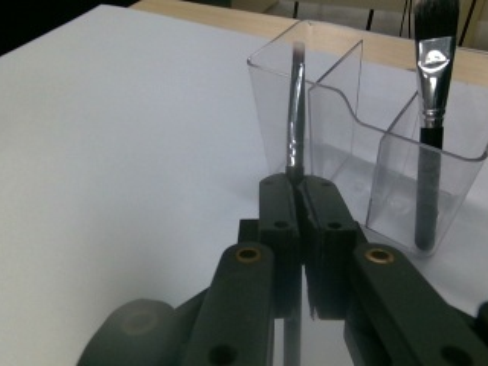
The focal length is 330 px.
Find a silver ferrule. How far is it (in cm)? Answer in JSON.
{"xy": [436, 49], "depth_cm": 16.6}
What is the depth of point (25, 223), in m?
0.27
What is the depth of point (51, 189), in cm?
28.6
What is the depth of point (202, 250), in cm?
22.6
